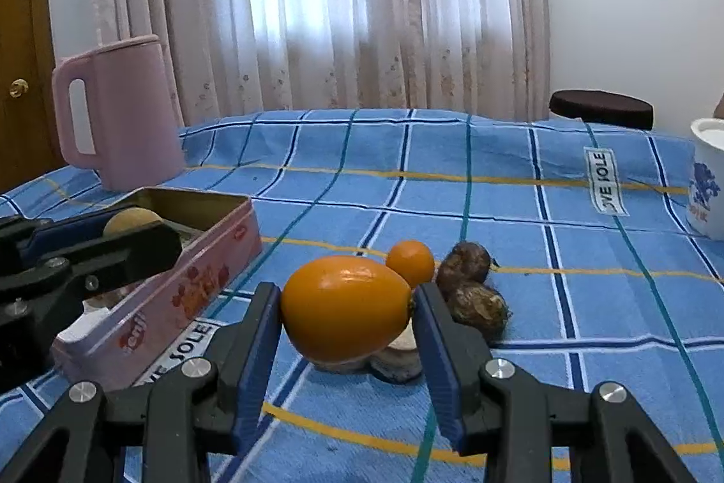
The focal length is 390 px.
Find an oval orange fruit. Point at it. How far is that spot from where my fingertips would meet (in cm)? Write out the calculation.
Where the fingertips would meet: pixel (347, 299), depth ≈ 12.9 cm
Oval orange fruit: pixel (345, 309), depth ≈ 10.5 cm
Forward = object depth − fingertip depth = 10.5 − 12.9 = -2.4 cm
Right of the fingertips ≈ -0.1 cm
Down from the fingertips ≈ -0.4 cm
Straight-line distance = √(forward² + right² + down²) = √((-2.4)² + (-0.1)² + (-0.4)²) = 2.4 cm
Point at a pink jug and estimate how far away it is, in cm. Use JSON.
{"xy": [135, 136], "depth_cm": 49.7}
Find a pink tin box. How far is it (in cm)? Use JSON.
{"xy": [110, 347], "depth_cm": 17.9}
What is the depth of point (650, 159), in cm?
34.2
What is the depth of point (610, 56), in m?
1.917
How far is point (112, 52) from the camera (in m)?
0.446
